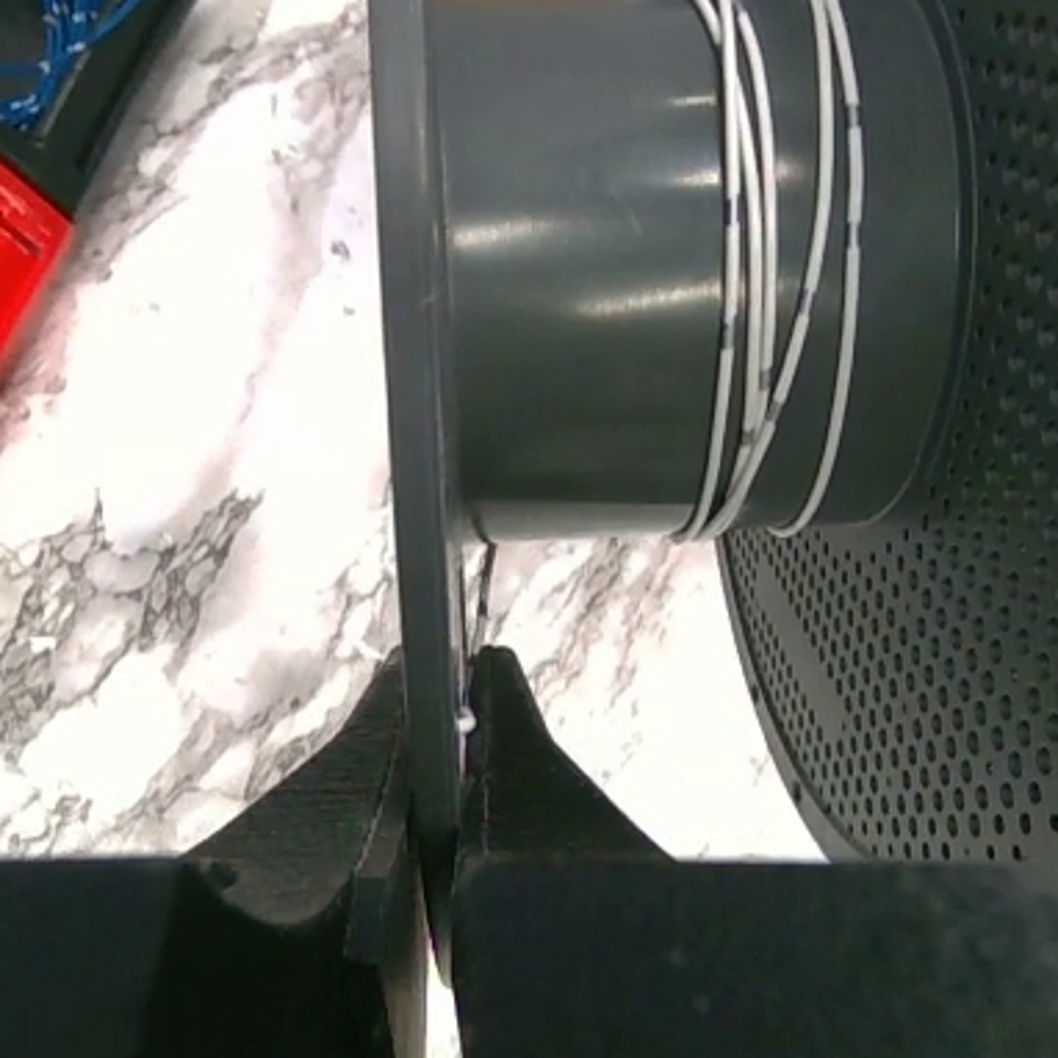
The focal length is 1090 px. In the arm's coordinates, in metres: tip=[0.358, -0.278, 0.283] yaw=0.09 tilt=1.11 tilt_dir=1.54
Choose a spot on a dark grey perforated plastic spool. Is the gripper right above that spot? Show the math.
Dark grey perforated plastic spool: at (1031, 671)
Where the gripper would land: (322, 741)
Error right in the picture ≈ 0.061 m
Error up in the picture ≈ -0.002 m
Picture right, in the arm's axes = (cos(yaw), sin(yaw)) = (cos(0.09), sin(0.09)) = (0.996, 0.090)
Picture up, in the arm's axes = (-sin(yaw), cos(yaw)) = (-0.090, 0.996)
Move = error right · picture right + error up · picture up = 0.061 · (0.996, 0.090) + (-0.002) · (-0.090, 0.996) = (0.061, 0.003) m
Goal = tip + move = (0.358, -0.278) + (0.061, 0.003) = (0.419, -0.275) m
Distance to move = √(0.061² + 0.003²) = 0.061 m
Lined up (within 0.02 m)? 0.061 ≥ 0.02, so no
